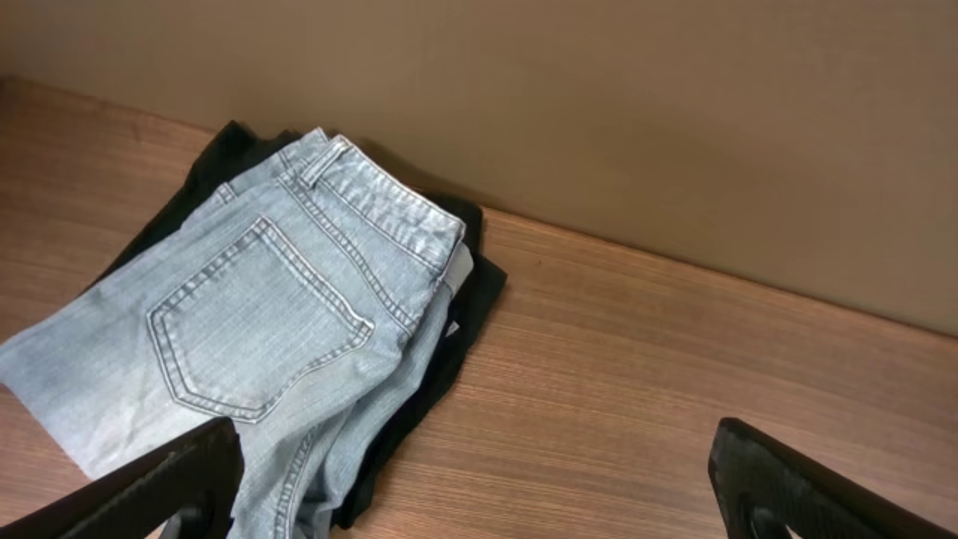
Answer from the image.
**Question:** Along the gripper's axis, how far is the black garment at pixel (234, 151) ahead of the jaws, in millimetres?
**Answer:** 379 millimetres.

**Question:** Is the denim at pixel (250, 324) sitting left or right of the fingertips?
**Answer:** Left.

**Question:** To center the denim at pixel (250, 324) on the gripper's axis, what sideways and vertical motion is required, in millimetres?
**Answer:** 172 millimetres to the left and 124 millimetres down.

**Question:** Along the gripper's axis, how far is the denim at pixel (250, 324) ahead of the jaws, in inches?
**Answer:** 9.4 inches.

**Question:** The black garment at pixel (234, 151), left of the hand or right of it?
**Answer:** Left.

